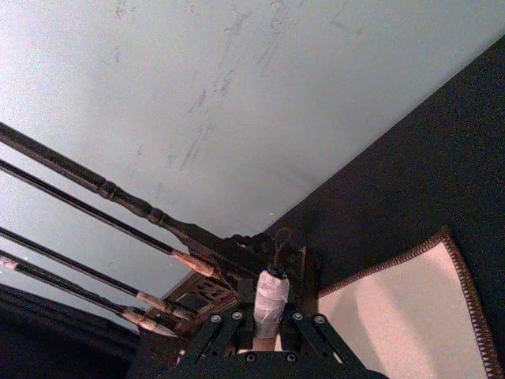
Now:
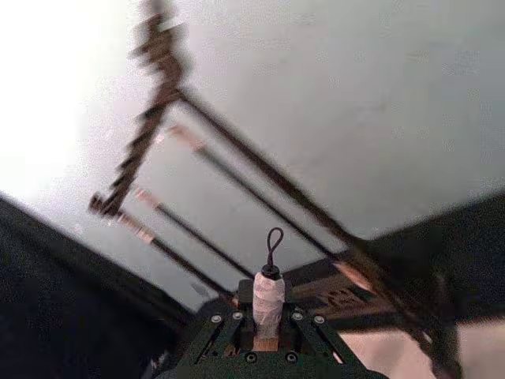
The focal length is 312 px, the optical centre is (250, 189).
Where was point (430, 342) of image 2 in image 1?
hidden
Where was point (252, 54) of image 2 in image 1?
[85, 51]
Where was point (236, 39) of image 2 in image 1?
[63, 37]
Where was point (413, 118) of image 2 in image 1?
[257, 96]
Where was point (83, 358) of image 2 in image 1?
out of view
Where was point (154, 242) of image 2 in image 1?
[18, 267]
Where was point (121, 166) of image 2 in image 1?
out of view
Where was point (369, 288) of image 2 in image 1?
[214, 275]
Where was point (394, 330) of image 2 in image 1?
hidden
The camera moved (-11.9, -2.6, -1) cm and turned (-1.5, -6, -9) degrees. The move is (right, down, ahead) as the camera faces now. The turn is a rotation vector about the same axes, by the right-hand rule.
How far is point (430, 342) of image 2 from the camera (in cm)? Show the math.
Same point in image 1: hidden, so can't triangulate
Depth by eye: about 26.6 cm
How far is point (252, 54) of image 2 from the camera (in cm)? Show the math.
Same point in image 1: (85, 51)
Lens distortion: small
Without the rotation = (85, 51) rotated by (1.5, 6, 9) degrees = (146, 27)
Parallax in x = 146 - 252 = -106 px
Pixels from centre = 146 - 250 = -104 px
Depth = (focal length * move right - pixels from centre * move ahead) / parallax = (312 * (-11.9) - (-104) * (-1)) / (-106) = (-3712.8 - 104) / (-106) = -3816.8 / (-106) = 36.0 cm
